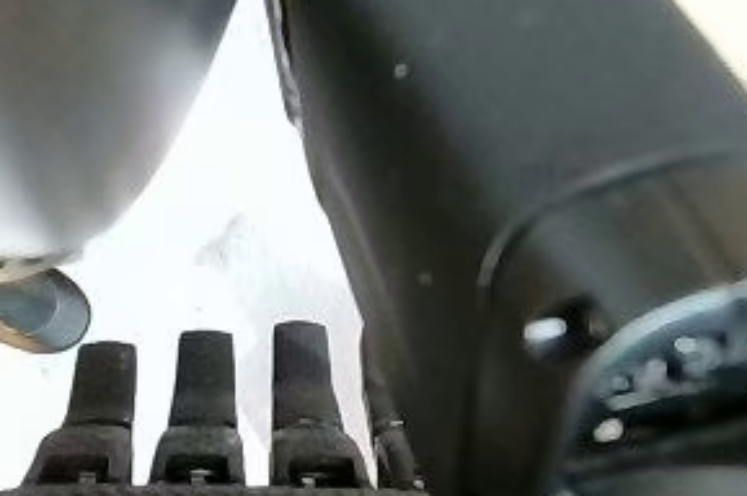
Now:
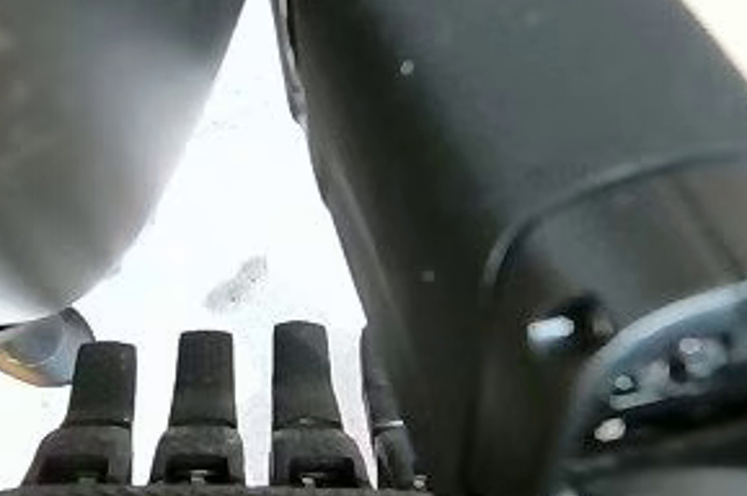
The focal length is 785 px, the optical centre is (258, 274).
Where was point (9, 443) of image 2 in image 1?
[9, 417]
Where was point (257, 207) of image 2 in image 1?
[238, 167]
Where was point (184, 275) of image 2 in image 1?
[171, 238]
